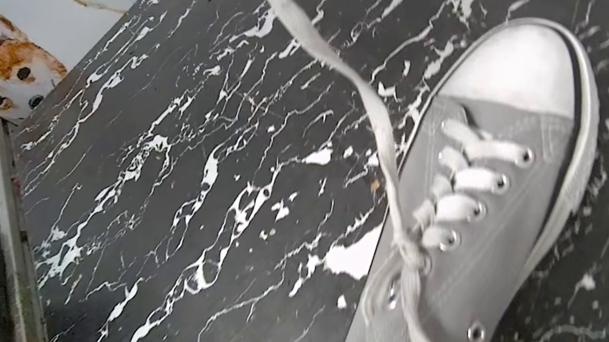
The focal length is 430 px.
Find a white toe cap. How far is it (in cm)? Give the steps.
Pixel: (515, 67)
Edge pixels: (466, 55), (576, 76)
Apparent size = sqrt((576 - 466)**2 + (76 - 55)**2) = 112 px
Actual size ~ 5.6 cm
Depth = focal length * actual size / apparent size = 430 * 5.6 / 112 = 21.5 cm
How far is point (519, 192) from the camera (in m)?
0.188
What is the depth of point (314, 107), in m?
0.325
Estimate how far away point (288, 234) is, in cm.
28.2
